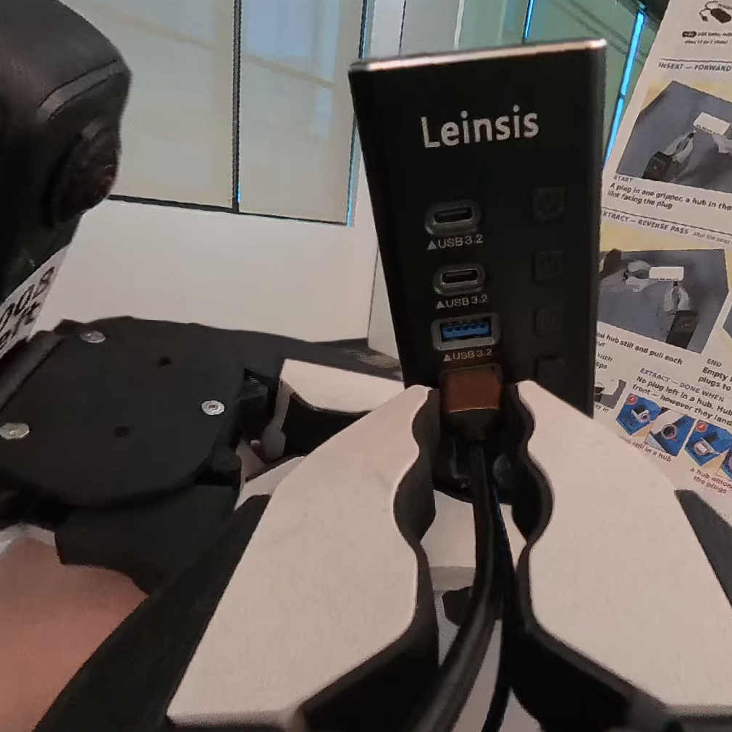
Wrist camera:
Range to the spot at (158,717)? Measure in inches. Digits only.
2.6
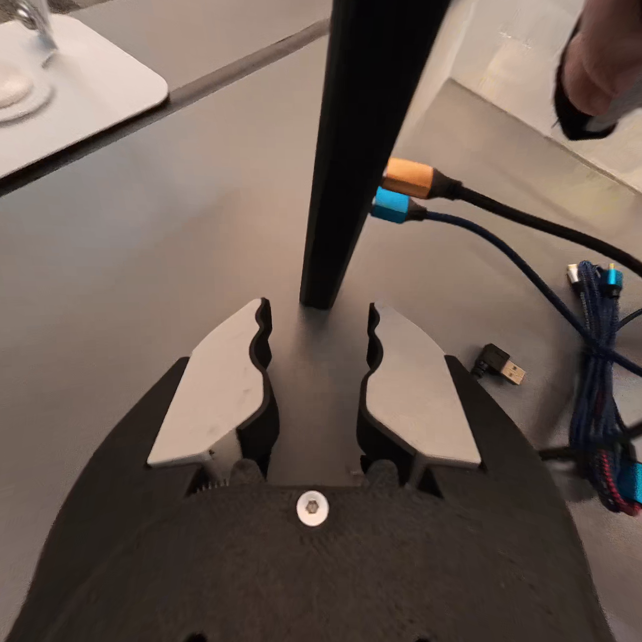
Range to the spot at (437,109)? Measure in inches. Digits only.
11.7
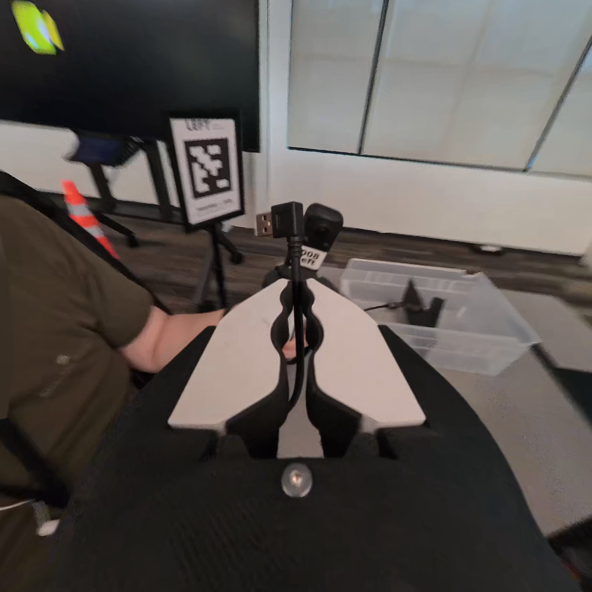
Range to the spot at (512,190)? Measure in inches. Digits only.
96.6
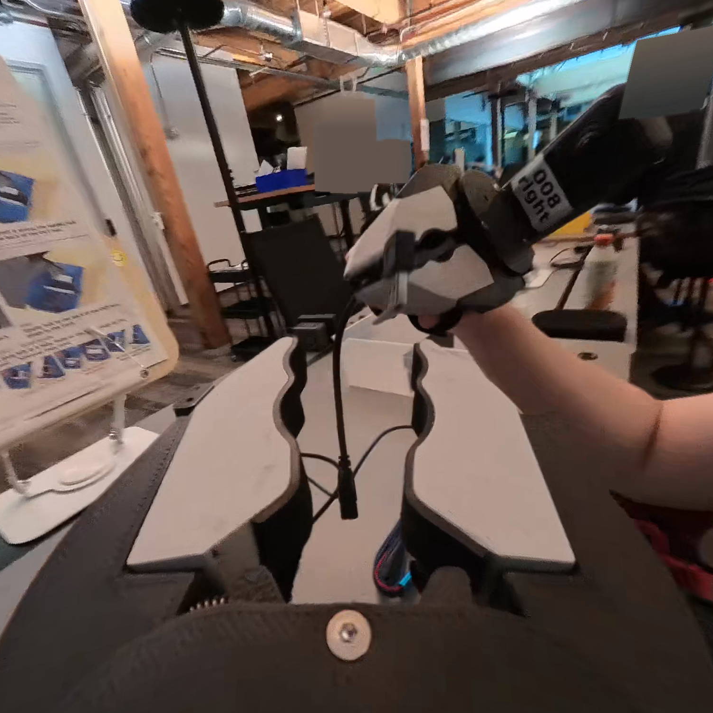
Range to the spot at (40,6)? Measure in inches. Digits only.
102.8
